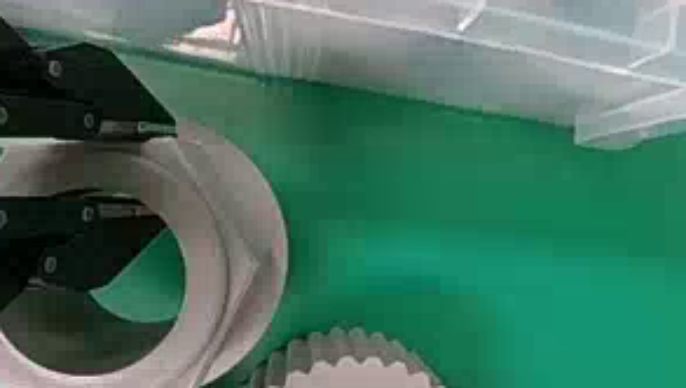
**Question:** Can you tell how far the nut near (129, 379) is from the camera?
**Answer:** Close to 143 millimetres.

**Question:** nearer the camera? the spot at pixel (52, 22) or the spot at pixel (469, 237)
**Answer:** The spot at pixel (52, 22) is closer.

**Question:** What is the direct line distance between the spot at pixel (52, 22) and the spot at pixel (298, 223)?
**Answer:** Close to 136 millimetres.

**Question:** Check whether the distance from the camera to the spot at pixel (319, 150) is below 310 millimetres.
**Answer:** yep

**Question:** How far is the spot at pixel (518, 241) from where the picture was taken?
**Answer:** Close to 252 millimetres.

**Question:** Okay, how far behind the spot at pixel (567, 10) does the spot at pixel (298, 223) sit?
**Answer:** The spot at pixel (298, 223) is 133 millimetres farther back.

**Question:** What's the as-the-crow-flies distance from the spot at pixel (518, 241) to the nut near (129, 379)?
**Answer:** ~185 millimetres

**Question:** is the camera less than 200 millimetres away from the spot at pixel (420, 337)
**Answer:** nope

